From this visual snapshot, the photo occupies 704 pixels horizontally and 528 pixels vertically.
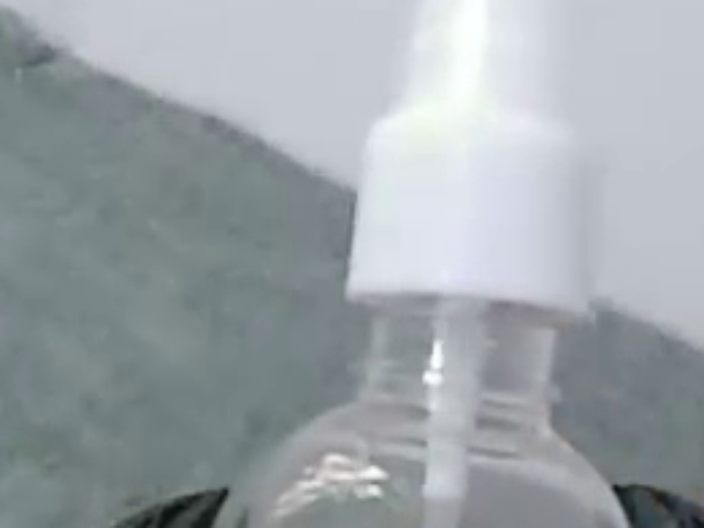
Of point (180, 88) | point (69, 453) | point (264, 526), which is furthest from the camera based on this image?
point (180, 88)

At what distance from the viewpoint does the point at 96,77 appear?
505 mm

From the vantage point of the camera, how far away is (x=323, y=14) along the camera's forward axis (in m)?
0.444

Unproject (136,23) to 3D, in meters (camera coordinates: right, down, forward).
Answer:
(-0.084, -0.095, 0.495)

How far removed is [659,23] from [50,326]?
21.3cm

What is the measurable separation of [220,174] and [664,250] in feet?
0.549

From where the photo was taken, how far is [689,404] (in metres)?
0.400

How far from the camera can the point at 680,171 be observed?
0.397m

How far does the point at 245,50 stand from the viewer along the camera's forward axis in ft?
1.549

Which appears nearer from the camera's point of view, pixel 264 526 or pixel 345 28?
pixel 264 526

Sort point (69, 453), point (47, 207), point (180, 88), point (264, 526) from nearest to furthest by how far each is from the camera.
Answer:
point (264, 526) → point (69, 453) → point (47, 207) → point (180, 88)

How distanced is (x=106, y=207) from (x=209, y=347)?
0.078 m

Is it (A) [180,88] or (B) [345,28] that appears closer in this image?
(B) [345,28]

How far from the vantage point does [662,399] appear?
0.401 metres

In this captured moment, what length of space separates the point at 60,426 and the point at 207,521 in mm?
260

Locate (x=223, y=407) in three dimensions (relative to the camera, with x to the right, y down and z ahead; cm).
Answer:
(-3.9, 4.4, 37.5)

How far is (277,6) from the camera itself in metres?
0.454

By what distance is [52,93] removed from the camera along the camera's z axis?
0.493 meters

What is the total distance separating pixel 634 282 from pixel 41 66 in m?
0.253

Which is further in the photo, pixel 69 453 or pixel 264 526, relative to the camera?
pixel 69 453

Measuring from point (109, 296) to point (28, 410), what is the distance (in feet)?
0.176

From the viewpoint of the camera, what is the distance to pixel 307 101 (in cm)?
46.8

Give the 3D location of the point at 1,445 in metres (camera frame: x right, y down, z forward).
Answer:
(-0.098, 0.051, 0.356)
